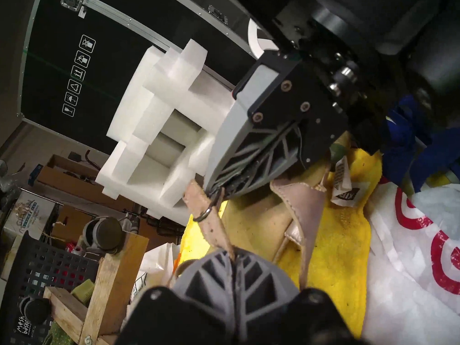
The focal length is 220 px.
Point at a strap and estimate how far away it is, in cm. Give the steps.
Location: (214, 222)
Endpoints: (199, 227), (219, 215)
Span in the image = sqrt((219 - 199)^2 + (227 - 215)^2) = 23 px
Physical span: about 1.4 cm
Distance = focal length * physical span / span in the image = 220 * 1.4 / 23 = 13.4 cm
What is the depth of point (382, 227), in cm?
15.5
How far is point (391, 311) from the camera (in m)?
0.12
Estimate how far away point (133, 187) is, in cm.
107.1
